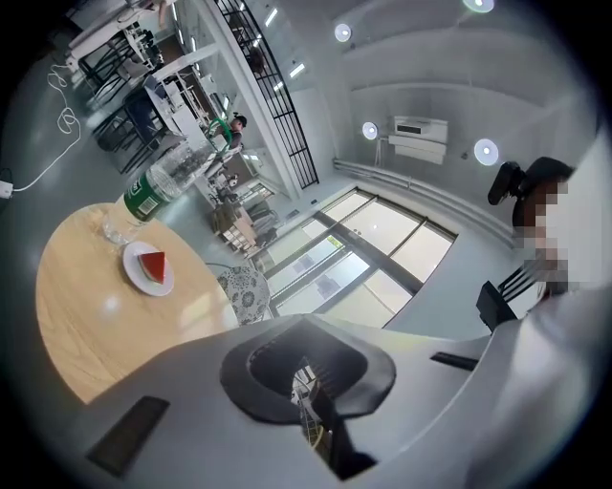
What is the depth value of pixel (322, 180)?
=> 478.4 cm
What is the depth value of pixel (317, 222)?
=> 397.4 cm
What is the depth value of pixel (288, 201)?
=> 457.3 cm
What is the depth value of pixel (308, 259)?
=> 336.4 cm
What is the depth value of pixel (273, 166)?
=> 420.7 cm
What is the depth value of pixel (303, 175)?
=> 455.4 cm
